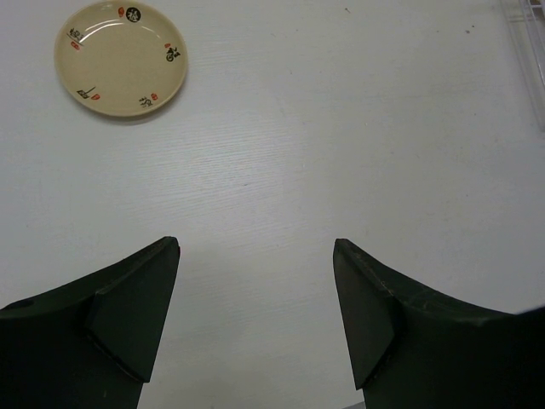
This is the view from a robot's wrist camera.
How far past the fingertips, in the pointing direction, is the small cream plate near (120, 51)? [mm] 326 mm
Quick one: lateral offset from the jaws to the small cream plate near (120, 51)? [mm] Left 177 mm
